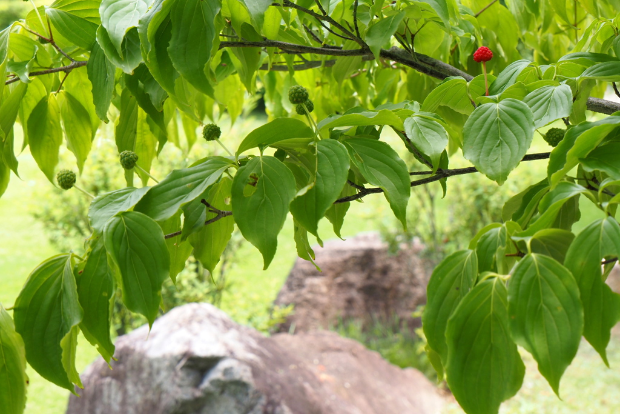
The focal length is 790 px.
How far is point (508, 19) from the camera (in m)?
0.989
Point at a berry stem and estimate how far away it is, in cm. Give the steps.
Position in the image: (312, 122)
Endpoints: (302, 103), (321, 139)
Size in pixels = √((321 − 302)² + (139 − 103)²) = 41 px
Actual size ≈ 3.4 cm
Depth = focal length × actual size ÷ size in pixels = 790 × 3.4 ÷ 41 = 65.5 cm
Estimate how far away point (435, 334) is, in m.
0.578
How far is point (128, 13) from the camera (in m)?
0.615
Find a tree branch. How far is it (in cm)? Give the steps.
Position in the image: (430, 180)
Endpoints: (333, 202), (547, 152)
Size in pixels = √((547 − 333)² + (202 − 152)²) = 220 px
Actual size ≈ 19.0 cm
Depth = focal length × actual size ÷ size in pixels = 790 × 19.0 ÷ 220 = 68.2 cm
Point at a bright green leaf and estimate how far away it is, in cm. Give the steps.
Position in the image: (138, 260)
Endpoints: (127, 212), (152, 324)
Size in pixels = √((152 − 127)² + (324 − 212)²) = 115 px
Actual size ≈ 8.3 cm
Depth = focal length × actual size ÷ size in pixels = 790 × 8.3 ÷ 115 = 57.0 cm
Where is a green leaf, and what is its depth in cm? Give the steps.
Position in the image: (546, 314)
Endpoints: (534, 253), (559, 394)
Size in pixels = √((559 − 534)² + (394 − 253)²) = 143 px
Actual size ≈ 9.5 cm
Depth = focal length × actual size ÷ size in pixels = 790 × 9.5 ÷ 143 = 52.5 cm
